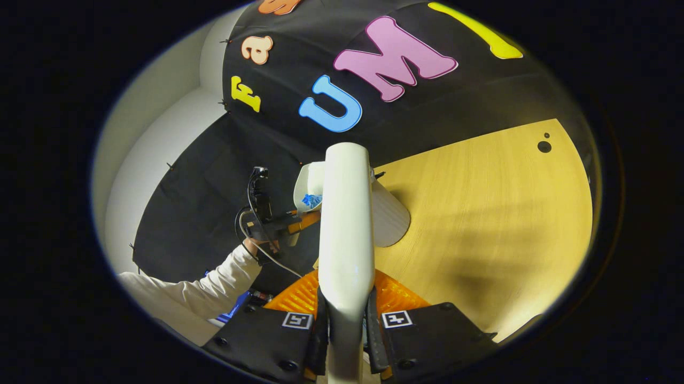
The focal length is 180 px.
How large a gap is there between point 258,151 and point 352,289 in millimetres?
2038

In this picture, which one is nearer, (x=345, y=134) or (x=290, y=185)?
(x=345, y=134)

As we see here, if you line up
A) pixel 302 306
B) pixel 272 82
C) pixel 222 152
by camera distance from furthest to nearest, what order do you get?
pixel 222 152 → pixel 272 82 → pixel 302 306

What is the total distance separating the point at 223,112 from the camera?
152.3cm

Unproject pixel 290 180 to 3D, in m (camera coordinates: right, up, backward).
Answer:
(-0.611, 0.207, -1.890)

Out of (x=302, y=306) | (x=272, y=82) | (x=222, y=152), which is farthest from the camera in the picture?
(x=222, y=152)

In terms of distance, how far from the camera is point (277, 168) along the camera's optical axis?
6.031 ft

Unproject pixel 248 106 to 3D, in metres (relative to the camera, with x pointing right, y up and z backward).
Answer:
(-0.988, 1.044, -1.333)

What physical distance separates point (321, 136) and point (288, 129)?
39.3 centimetres

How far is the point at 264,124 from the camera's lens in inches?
61.15

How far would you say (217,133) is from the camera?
151.2cm

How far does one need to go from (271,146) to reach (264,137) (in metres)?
0.160

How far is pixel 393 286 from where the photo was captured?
100 millimetres

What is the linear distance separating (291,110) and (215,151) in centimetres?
111.6

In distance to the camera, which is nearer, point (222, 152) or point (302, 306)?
point (302, 306)

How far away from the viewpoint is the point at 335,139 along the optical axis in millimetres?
1334

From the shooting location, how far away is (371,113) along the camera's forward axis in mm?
927

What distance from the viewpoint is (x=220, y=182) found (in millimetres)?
1534

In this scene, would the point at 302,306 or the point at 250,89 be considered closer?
the point at 302,306

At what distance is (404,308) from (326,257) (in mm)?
61

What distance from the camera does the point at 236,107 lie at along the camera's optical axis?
4.606 feet

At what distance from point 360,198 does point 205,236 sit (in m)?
2.024

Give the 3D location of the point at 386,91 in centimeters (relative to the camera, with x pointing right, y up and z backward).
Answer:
(21.4, 61.3, -71.7)
